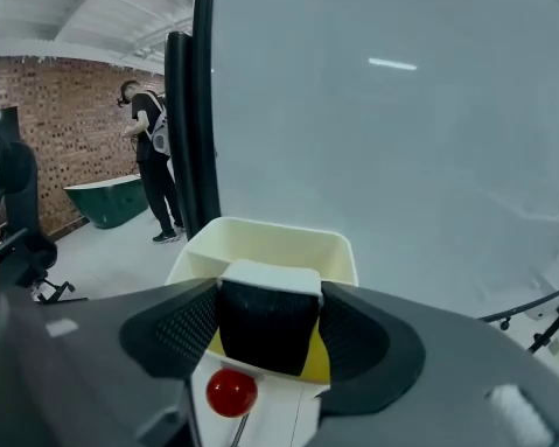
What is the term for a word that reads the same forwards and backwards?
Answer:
A palindrome.
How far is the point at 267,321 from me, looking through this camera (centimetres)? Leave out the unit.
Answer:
9.0
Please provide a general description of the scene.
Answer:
The view looks out between the dark jaws of a gripper, with a dark block topped in white between them and a pale, open container just beyond. A round red object lies near the bottom, and a large, pale, glossy panel fills much of the background. On the left, a person in dark clothing stands in a room with a brick wall and a light floor.
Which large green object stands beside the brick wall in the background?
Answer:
A green tub-like object.
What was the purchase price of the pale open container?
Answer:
The price of the container cannot be determined from the photo.
